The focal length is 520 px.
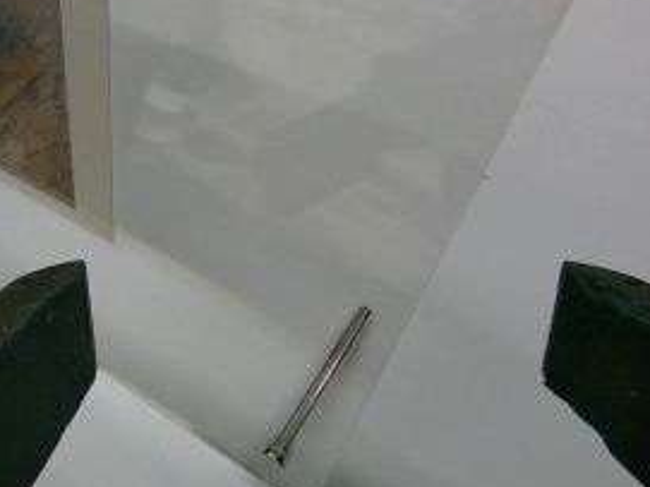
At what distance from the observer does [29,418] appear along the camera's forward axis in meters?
0.068

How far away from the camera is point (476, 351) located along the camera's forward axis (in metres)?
0.186

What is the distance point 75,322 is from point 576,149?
256mm

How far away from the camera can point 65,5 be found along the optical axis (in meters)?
0.104

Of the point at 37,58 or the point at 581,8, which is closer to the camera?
the point at 37,58

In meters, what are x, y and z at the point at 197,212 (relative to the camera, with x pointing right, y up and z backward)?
(-0.052, 0.013, -0.210)

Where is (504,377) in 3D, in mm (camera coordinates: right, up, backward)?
(60, -45, -181)

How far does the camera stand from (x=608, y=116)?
292mm

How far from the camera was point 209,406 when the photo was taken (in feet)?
0.520

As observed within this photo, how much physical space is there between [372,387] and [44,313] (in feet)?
0.394

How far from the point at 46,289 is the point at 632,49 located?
0.378m

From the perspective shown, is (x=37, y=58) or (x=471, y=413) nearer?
(x=37, y=58)

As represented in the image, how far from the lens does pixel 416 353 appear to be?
0.182 meters

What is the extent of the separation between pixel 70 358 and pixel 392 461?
0.109 metres

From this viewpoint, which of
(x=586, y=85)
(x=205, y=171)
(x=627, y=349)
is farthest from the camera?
(x=586, y=85)

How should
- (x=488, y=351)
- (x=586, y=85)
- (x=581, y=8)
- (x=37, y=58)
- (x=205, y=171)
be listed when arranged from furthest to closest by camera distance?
1. (x=581, y=8)
2. (x=586, y=85)
3. (x=205, y=171)
4. (x=488, y=351)
5. (x=37, y=58)

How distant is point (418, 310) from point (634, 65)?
24.2cm

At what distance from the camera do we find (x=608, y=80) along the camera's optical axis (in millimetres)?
316

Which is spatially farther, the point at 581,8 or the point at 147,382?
the point at 581,8

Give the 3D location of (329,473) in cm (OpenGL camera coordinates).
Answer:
(0.1, -6.7, -15.1)

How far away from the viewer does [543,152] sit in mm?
264

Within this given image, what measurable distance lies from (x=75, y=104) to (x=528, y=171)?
205mm

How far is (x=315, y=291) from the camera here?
19.3cm
